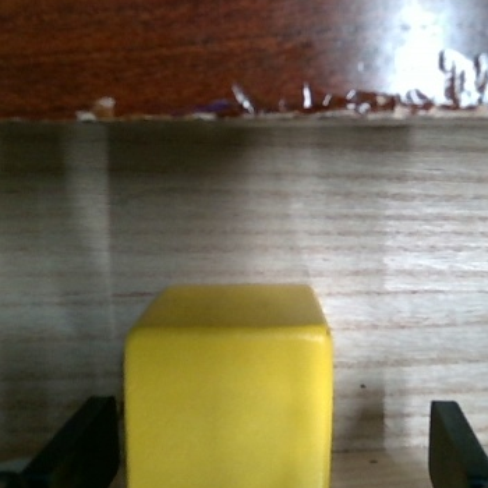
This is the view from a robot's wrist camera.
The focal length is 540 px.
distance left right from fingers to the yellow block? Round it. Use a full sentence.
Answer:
Laterally, the yellow block lies away from the gripper tips by 0.01 meters left.
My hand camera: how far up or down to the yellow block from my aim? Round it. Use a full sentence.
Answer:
The TCP, moving up or down in the tool frame to center on the yellow block, needs to go 0.03 meters up.
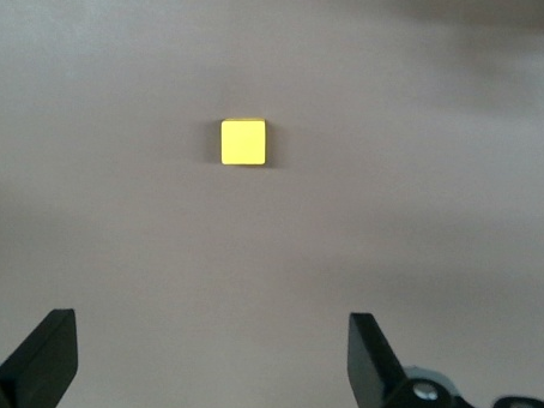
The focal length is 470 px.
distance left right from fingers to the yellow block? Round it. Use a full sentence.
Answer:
Laterally, the yellow block lies away from the gripper tips by 0.01 meters right.
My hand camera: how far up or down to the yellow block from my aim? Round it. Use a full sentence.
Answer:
The TCP, moving up or down in the tool frame to center on the yellow block, needs to go 0.04 meters up.
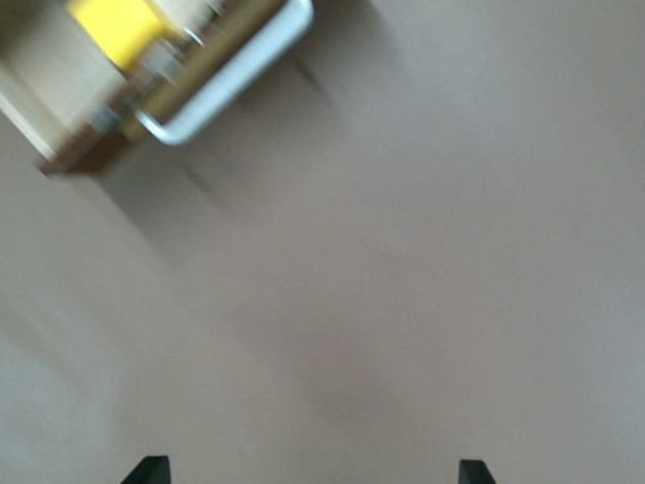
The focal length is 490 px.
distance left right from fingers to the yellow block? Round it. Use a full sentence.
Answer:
Laterally, the yellow block lies away from the gripper tips by 0.16 meters left.
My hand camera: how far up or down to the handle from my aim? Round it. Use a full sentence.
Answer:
The TCP, moving up or down in the tool frame to center on the handle, needs to go 0.24 meters up.
